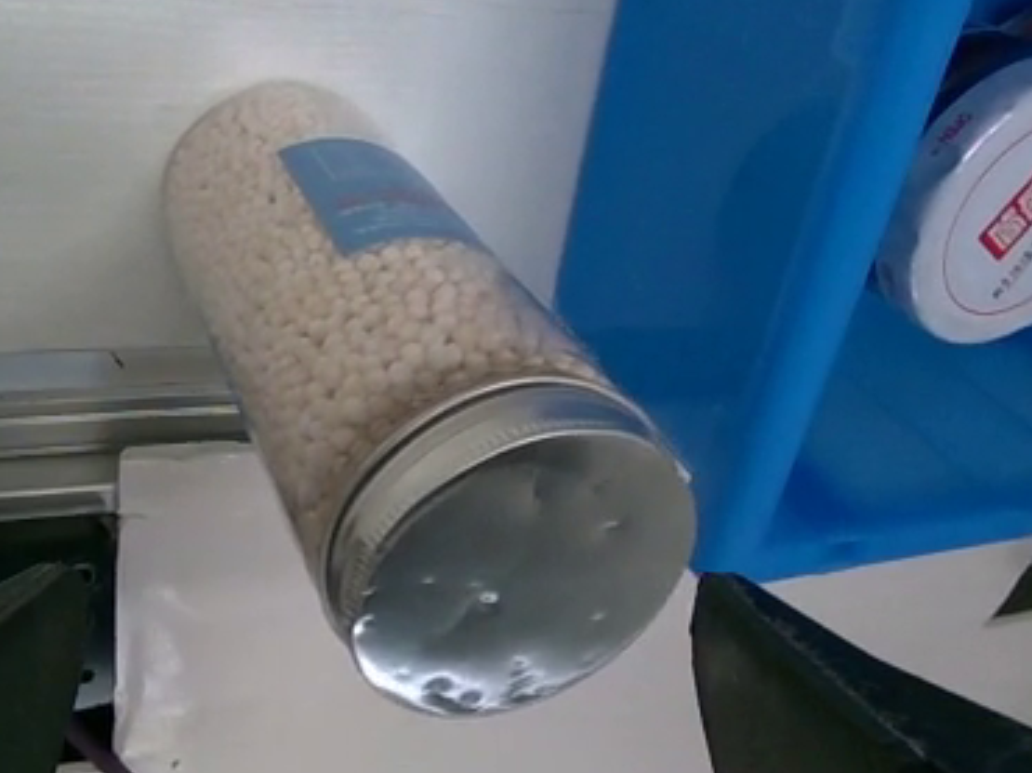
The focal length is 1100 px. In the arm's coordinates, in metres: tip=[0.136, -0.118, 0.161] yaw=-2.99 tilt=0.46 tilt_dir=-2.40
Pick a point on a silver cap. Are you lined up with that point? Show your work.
Silver cap: pixel (509, 545)
Where the gripper would land: (348, 530)
Offset right in the picture ≈ 0.020 m
Offset up in the picture ≈ 0.000 m
Picture right, in the arm's axes = (cos(yaw), sin(yaw)) = (cos(-2.99), sin(-2.99)) = (-0.989, -0.151)
Picture up, in the arm's axes = (-sin(yaw), cos(yaw)) = (0.151, -0.989)
Move = offset right * picture right + offset up * picture up = 0.020 * (-0.989, -0.151) + 0.000 * (0.151, -0.989) = (-0.020, -0.003) m
Target = tip + move = (0.136, -0.118) + (-0.020, -0.003) = (0.116, -0.121) m
Distance to move = sqrt((-0.020)^2 + (-0.003)^2) = 0.02022 m
Lined up (within 0.02 m)? 0.02022 >= 0.02, so no
